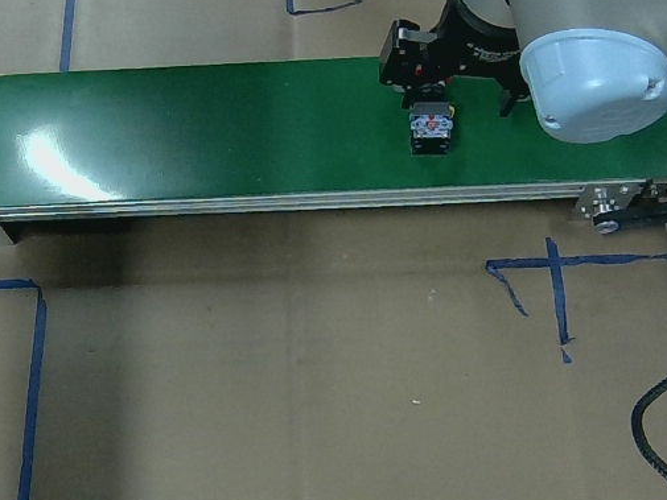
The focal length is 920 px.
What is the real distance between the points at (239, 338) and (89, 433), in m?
0.161
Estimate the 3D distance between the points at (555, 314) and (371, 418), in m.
0.200
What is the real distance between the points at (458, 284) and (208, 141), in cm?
27.3
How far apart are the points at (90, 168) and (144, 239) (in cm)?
9.0
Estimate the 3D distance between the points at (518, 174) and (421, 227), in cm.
10.9
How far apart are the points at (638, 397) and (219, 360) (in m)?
0.374
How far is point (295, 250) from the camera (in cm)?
89.7
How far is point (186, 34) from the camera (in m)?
1.006
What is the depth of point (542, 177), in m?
0.837
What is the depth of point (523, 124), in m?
0.862
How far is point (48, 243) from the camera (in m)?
0.913
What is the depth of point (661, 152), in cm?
83.5
